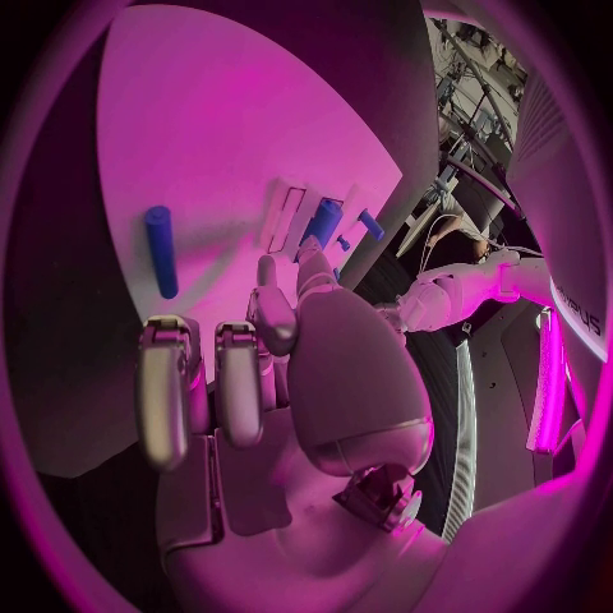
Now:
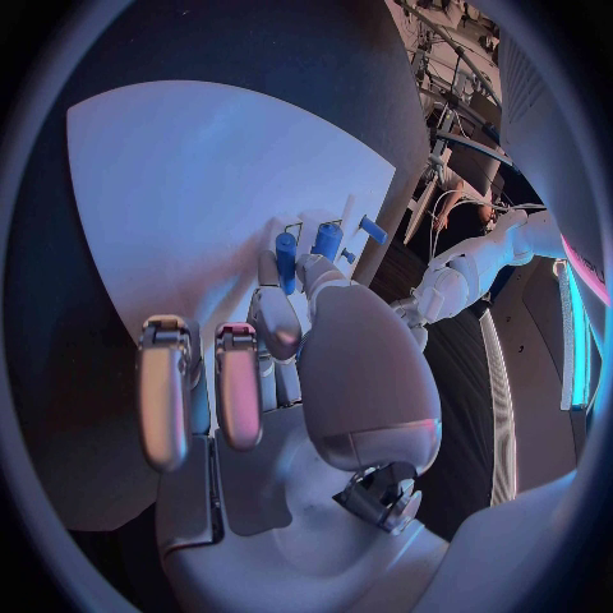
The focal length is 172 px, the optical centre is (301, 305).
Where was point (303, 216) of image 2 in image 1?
[307, 183]
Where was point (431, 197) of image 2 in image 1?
[429, 219]
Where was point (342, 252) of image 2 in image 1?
[338, 237]
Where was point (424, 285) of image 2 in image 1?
[409, 294]
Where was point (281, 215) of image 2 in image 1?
[286, 176]
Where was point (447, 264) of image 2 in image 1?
[434, 281]
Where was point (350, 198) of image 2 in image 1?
[354, 186]
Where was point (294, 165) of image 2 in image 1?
[308, 132]
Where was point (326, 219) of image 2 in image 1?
[329, 194]
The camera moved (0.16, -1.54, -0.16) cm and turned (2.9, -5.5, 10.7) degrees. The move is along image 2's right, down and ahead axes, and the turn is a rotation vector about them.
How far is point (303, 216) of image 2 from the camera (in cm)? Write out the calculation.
Match in image 1: (307, 183)
Lens distortion: too large to triangulate
Depth by eye ≈ 14.0 cm
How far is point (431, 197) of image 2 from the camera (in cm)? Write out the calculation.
Match in image 1: (429, 219)
Lens distortion: too large to triangulate
Depth by eye ≈ 120.9 cm
